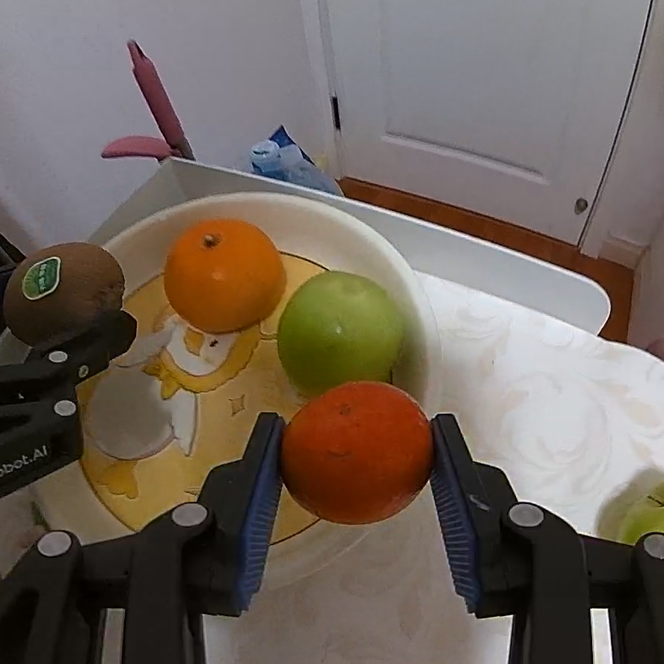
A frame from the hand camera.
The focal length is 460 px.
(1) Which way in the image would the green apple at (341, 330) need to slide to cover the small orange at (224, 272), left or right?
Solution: left
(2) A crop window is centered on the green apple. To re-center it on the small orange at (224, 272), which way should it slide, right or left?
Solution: left
